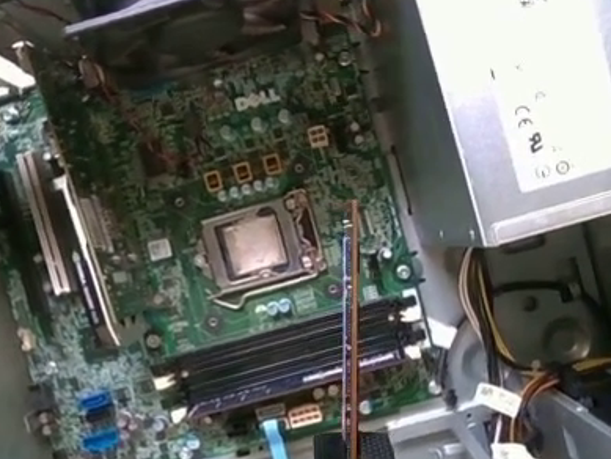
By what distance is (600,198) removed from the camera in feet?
0.754

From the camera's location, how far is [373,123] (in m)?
0.379

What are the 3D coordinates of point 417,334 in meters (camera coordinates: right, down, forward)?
(0.064, 0.060, 0.355)

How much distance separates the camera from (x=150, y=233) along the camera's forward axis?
0.377 m

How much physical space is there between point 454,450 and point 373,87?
22.2cm

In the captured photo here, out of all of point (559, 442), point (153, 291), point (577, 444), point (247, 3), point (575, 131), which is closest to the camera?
point (575, 131)

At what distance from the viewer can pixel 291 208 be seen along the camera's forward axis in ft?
1.224

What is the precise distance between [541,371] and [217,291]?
193mm

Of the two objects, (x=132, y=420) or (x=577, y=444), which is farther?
(x=132, y=420)

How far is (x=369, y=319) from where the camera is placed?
14.41 inches

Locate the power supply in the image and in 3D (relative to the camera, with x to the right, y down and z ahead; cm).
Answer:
(536,55), at (8.5, -6.3, 23.1)

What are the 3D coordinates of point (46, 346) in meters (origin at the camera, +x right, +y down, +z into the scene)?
(-0.160, 0.072, 0.376)

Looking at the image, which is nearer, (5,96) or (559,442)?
(559,442)

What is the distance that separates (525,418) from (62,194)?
300 mm

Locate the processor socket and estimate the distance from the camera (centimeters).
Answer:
(252, 247), 37.1 centimeters

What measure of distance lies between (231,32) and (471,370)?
0.797 feet

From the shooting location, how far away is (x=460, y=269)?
14.26 inches

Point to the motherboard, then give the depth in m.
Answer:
(159,197), 0.377 m

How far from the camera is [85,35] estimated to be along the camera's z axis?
0.788ft

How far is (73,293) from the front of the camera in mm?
376
